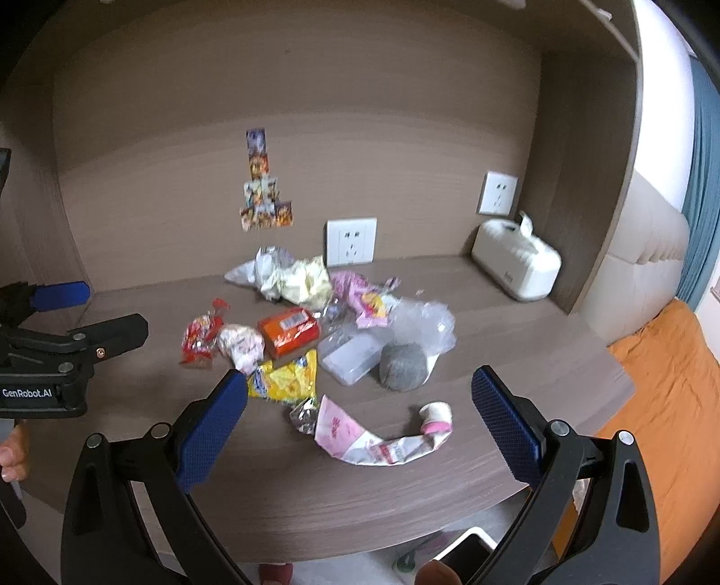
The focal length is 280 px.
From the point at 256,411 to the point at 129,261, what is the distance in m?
0.382

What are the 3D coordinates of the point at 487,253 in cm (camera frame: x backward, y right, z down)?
(-48.9, 25.1, -8.1)

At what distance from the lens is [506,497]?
18.4 centimetres

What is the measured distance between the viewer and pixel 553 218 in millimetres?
415

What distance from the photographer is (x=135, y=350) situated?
29.6 centimetres

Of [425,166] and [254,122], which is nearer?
[254,122]

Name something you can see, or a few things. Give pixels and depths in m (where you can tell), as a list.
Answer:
- orange bed (666, 405)
- pink wrapper (360, 293): 0.340 m
- cream tissue box (518, 261): 0.414 m
- flattened pink-white carton (361, 448): 0.215 m
- clear plastic box (350, 356)

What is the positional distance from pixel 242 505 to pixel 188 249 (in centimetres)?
39.7

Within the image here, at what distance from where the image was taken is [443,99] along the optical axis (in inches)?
13.74

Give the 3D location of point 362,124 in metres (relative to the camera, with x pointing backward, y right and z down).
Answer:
(-0.358, 0.009, -0.255)

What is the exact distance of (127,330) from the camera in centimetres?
10.4

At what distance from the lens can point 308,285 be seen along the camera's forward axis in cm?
37.3

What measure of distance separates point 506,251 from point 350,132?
0.328 m

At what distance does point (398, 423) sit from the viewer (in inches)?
10.18

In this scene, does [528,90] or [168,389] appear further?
[528,90]

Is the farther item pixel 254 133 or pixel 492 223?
pixel 492 223

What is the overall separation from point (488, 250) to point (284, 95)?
1.445ft

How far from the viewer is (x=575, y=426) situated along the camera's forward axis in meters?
0.235
